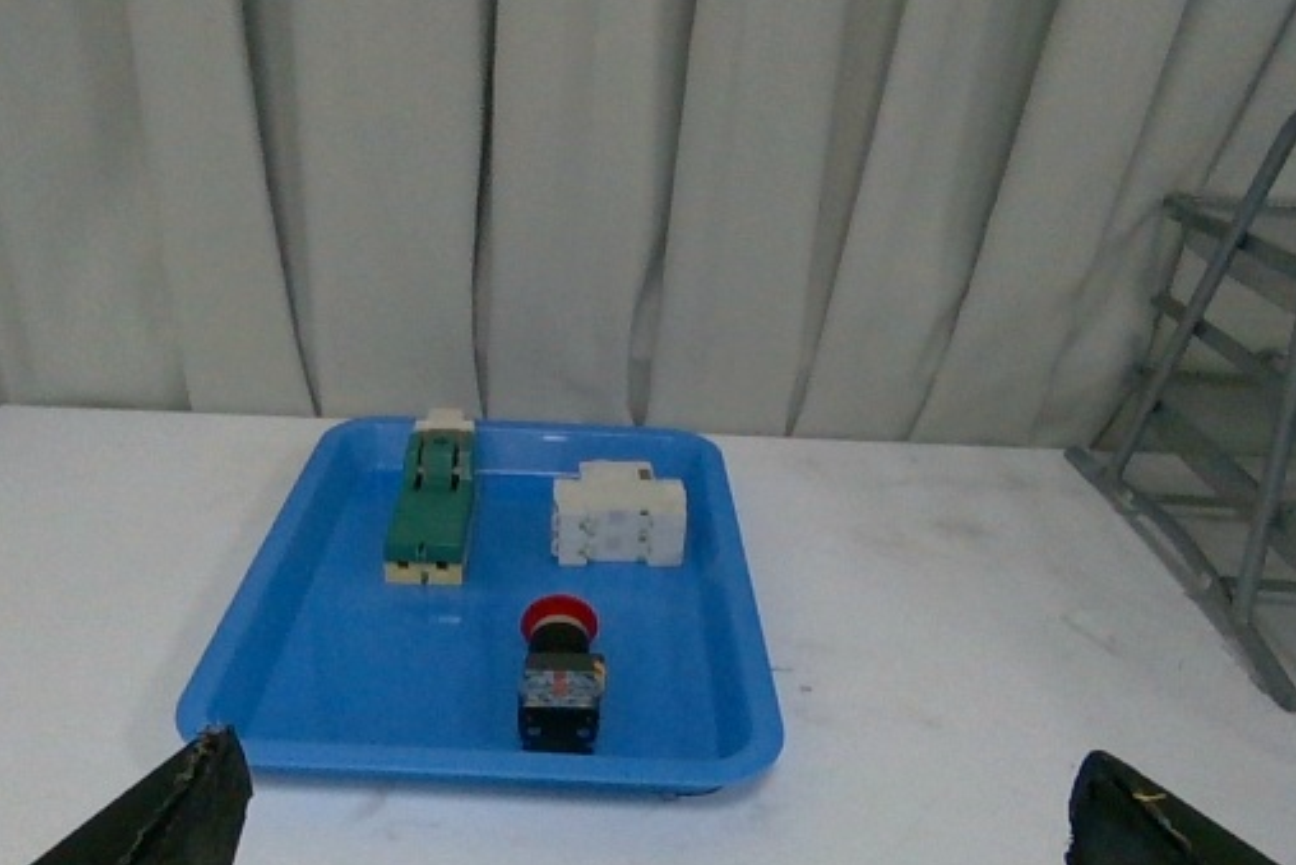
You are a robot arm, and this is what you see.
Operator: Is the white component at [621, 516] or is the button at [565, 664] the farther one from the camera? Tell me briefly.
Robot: It's the white component.
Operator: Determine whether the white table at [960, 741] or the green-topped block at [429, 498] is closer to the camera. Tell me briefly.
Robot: The white table.
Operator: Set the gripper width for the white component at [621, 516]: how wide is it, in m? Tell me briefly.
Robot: About 0.076 m.
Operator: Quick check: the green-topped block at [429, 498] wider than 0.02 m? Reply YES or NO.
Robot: YES
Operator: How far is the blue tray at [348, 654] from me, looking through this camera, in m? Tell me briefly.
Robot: It's about 0.531 m away.
